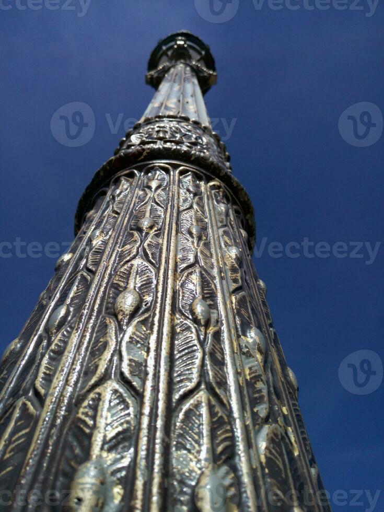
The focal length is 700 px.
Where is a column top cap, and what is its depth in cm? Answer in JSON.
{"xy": [184, 54], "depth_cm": 340.1}
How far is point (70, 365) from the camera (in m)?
1.359
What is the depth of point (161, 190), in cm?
183.0
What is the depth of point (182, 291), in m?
1.505
